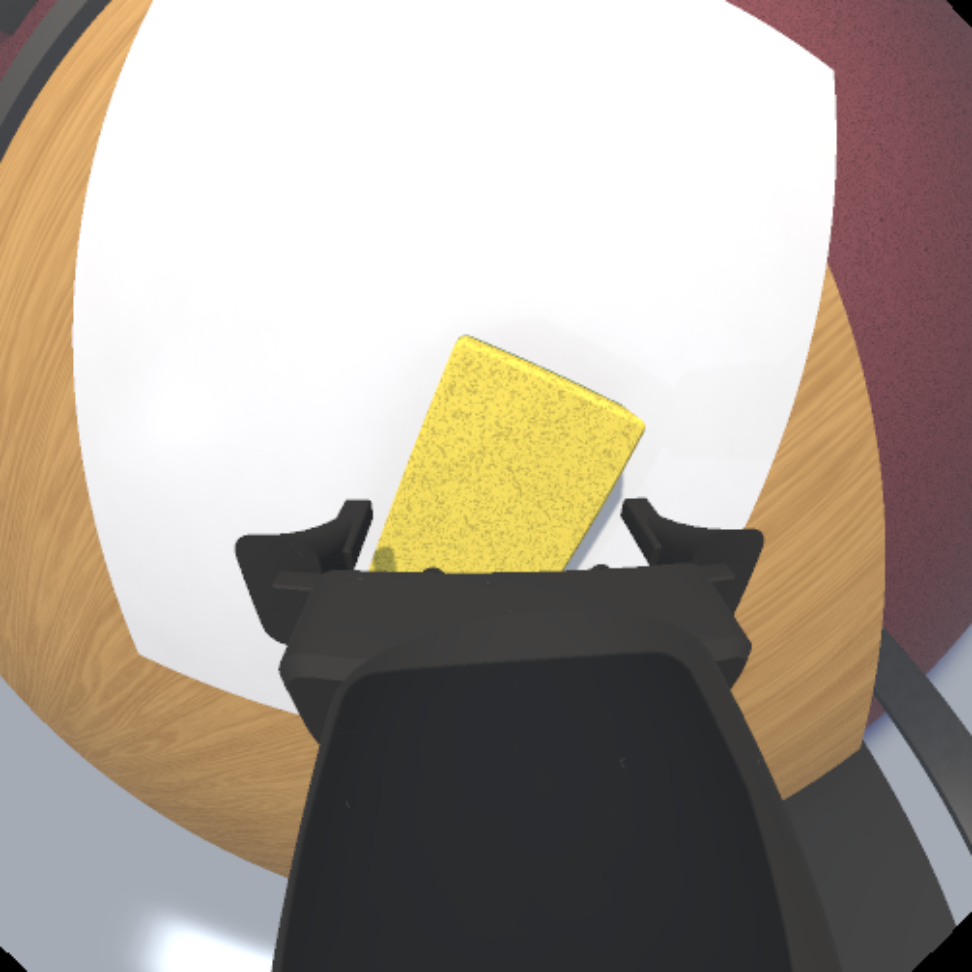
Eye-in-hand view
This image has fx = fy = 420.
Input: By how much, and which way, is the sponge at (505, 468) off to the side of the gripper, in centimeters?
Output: 0.3 centimeters to the right
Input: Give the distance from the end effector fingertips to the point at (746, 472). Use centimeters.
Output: approx. 12.9 centimeters
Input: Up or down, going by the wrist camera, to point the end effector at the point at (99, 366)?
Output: up
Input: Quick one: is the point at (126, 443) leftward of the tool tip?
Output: yes
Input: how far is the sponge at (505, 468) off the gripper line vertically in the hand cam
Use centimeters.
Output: 0.7 centimeters up
